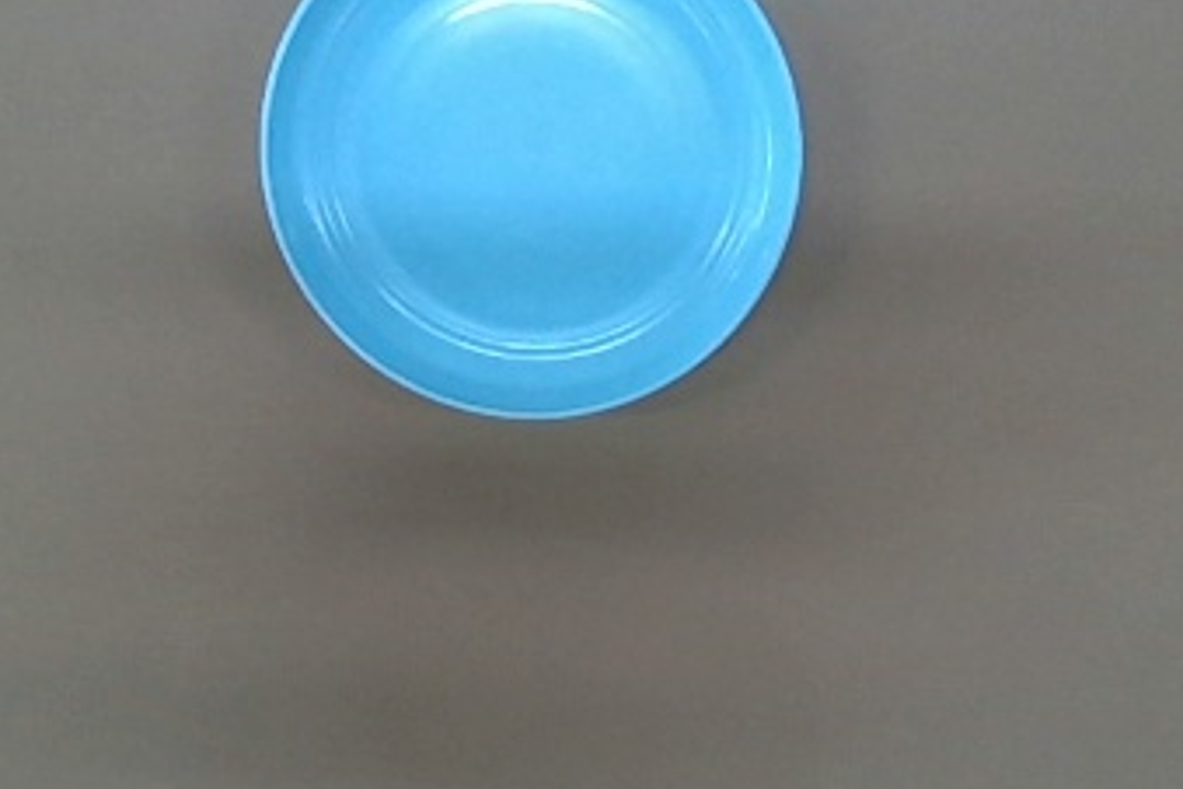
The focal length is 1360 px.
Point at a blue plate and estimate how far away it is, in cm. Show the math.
Location: (535, 127)
Endpoints: (263, 148), (800, 148)
Size in the image = 800 - 263 = 537 px
True size ≈ 19.5 cm
Distance = focal length * true size / size in the image = 1360 * 19.5 / 537 = 49.4 cm
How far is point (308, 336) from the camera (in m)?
0.537
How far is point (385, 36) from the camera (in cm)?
49.8
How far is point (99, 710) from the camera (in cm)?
58.3
